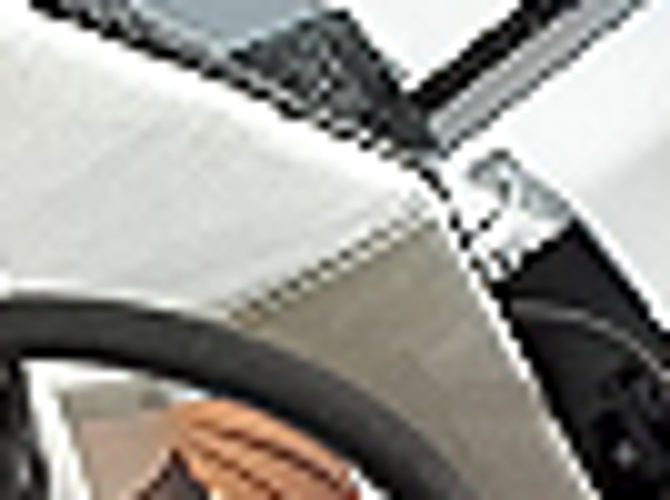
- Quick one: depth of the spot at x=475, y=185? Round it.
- Approximately 9 feet
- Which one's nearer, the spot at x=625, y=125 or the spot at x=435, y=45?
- The spot at x=435, y=45
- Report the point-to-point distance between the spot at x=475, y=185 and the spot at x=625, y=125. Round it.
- Approximately 3 feet
